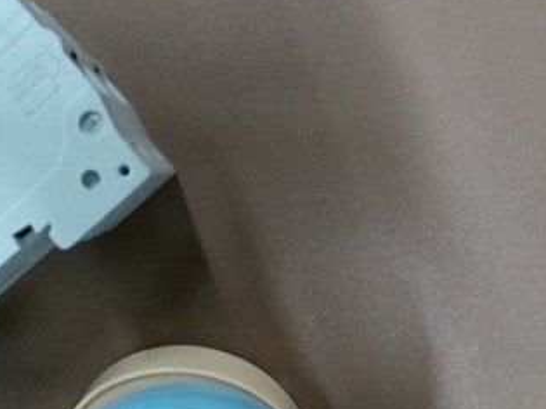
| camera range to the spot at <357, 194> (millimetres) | 147 |
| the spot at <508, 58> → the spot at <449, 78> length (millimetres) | 13 |
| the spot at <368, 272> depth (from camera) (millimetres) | 148 |
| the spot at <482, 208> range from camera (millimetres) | 148 |
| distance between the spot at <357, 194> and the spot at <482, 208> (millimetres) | 27 |
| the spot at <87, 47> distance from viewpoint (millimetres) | 144 |
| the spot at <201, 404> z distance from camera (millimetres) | 125 |
